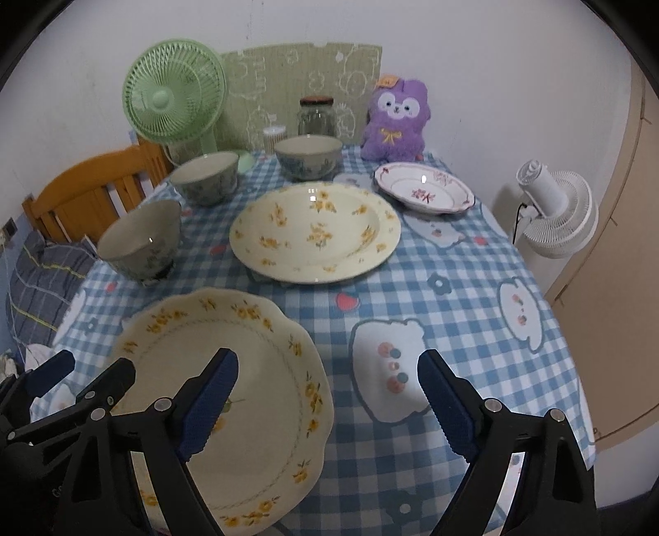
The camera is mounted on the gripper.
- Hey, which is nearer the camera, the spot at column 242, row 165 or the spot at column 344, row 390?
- the spot at column 344, row 390
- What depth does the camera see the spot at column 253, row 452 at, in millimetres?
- 150 millimeters
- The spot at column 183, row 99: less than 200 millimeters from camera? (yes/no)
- no
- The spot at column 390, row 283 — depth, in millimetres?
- 270 millimeters
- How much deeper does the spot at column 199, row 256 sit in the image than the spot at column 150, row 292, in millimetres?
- 42 millimeters
